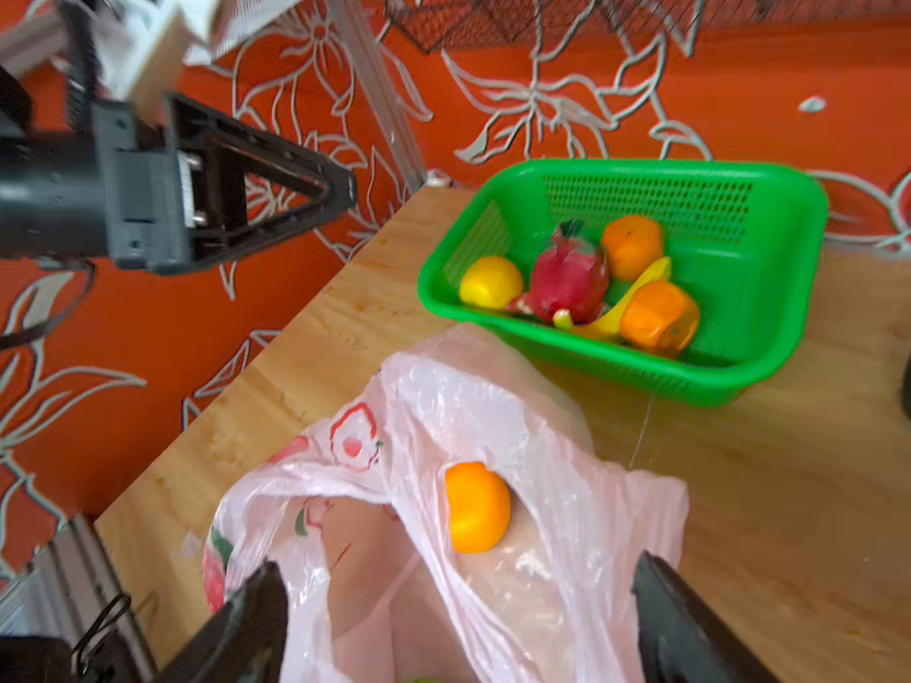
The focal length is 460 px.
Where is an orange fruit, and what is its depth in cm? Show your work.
Pixel: (662, 317)
Edges: (629, 301), (694, 334)
Span in the image = sqrt((694 - 629)**2 + (334 - 301)**2) = 73 px
Physical span ~ 7.0 cm
Depth = focal length * physical span / span in the image = 460 * 7.0 / 73 = 44.1 cm
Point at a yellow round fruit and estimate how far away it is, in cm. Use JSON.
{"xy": [493, 279], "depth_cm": 53.4}
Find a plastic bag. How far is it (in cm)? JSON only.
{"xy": [392, 616], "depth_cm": 40.6}
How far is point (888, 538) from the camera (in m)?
0.329
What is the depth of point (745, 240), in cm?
51.1
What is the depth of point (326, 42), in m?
0.731
